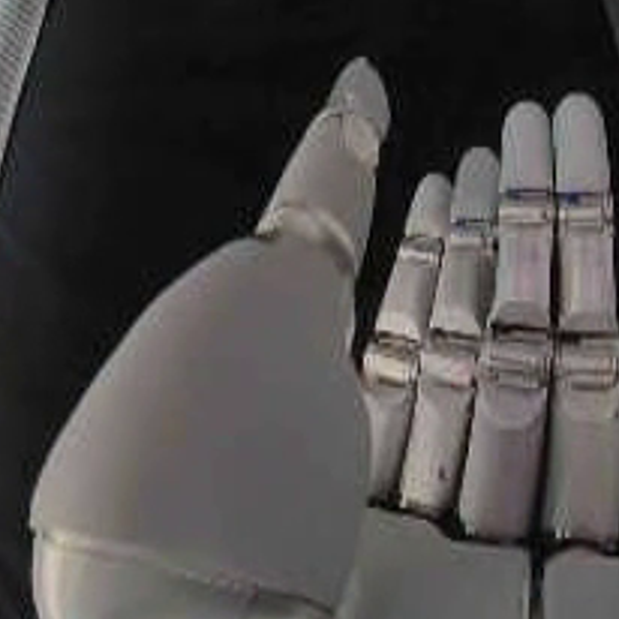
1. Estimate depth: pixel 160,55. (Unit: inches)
Estimated at 38.6 in.
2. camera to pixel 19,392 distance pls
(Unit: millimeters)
It's roughly 931 mm from the lens.
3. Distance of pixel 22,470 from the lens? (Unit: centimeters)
Maybe 87.9 cm.
